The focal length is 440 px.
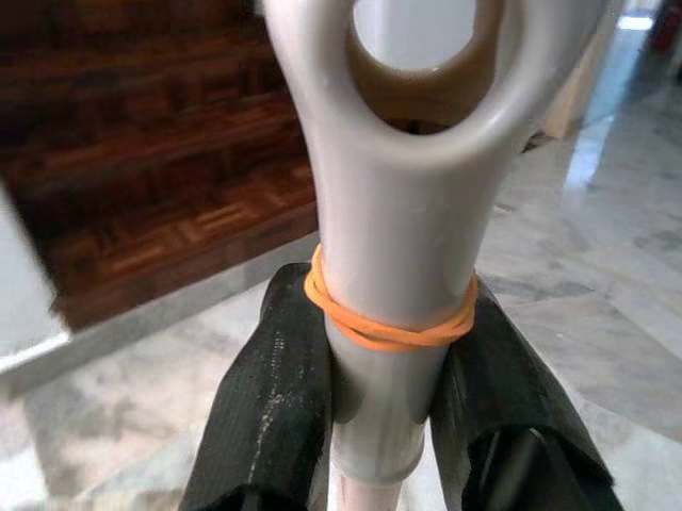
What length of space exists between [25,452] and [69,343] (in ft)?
0.701

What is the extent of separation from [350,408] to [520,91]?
2.34 inches

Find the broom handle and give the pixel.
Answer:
[400, 234]

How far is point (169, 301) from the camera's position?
104.3cm

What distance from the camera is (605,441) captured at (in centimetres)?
85.5

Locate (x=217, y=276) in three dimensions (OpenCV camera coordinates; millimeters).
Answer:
(-319, 54, 1107)

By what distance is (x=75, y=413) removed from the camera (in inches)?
35.10

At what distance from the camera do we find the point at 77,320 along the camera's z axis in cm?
91.5

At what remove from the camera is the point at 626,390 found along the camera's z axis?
942 mm

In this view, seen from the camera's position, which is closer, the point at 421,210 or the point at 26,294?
the point at 421,210

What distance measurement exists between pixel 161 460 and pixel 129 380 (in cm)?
21.3

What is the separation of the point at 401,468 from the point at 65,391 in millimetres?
1061

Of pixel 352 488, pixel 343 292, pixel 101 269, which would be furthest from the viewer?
pixel 101 269

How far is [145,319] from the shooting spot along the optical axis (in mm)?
1022

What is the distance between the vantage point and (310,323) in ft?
0.226

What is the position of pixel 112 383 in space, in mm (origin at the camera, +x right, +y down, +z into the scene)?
(-502, 281, 944)

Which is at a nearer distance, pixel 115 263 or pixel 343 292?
pixel 343 292

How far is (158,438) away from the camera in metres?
0.853
